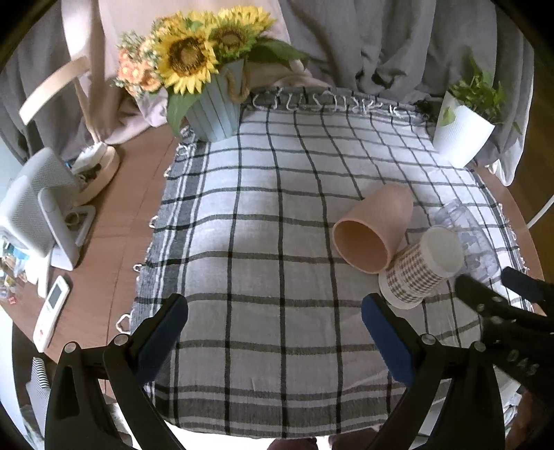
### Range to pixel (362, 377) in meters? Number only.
0.175

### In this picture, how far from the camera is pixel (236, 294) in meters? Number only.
0.229

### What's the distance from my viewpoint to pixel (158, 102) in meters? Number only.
0.426

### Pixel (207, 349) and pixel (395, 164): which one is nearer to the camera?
pixel (207, 349)

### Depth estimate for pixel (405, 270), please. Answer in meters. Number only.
0.182

